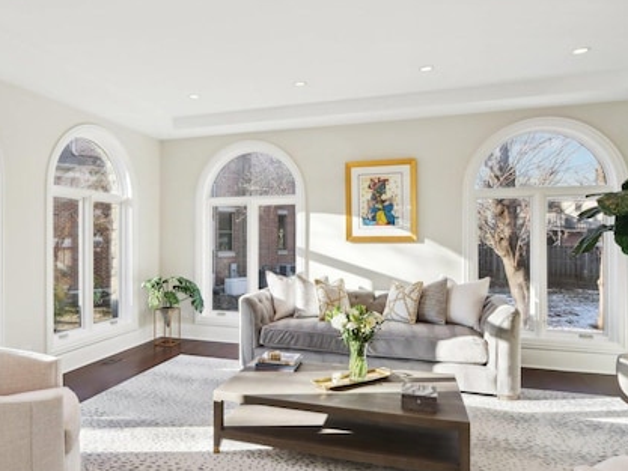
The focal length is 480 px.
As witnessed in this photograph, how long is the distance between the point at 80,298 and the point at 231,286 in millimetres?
1908

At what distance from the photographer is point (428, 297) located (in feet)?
15.8

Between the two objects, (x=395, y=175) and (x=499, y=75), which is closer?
(x=499, y=75)

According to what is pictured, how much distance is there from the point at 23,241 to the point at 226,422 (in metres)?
2.48

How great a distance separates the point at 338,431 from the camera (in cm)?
312

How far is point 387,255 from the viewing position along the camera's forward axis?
5.58 meters

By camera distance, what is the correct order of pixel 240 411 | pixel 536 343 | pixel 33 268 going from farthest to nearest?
pixel 536 343
pixel 33 268
pixel 240 411

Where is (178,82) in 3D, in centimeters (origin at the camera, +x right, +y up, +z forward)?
(-129, 146, 439)

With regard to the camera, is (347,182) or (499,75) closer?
(499,75)

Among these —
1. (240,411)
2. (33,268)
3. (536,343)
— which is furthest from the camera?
(536,343)

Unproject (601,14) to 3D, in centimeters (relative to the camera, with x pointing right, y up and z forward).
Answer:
(188, 147, 344)

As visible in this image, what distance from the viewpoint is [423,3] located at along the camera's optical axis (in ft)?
10.2

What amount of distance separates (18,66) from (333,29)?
8.29 ft

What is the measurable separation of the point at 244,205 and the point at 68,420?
405 cm

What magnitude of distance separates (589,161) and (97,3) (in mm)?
4821

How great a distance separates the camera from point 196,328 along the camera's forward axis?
19.9 feet

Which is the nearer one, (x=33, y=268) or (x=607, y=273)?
(x=33, y=268)

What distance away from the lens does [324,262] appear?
227 inches

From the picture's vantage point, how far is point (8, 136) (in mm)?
3850

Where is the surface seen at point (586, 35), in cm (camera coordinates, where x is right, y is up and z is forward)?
(196, 147, 378)

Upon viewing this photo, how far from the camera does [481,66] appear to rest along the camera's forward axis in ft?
14.2

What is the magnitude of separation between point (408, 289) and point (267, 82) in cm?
243

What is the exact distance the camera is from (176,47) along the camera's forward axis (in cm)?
360
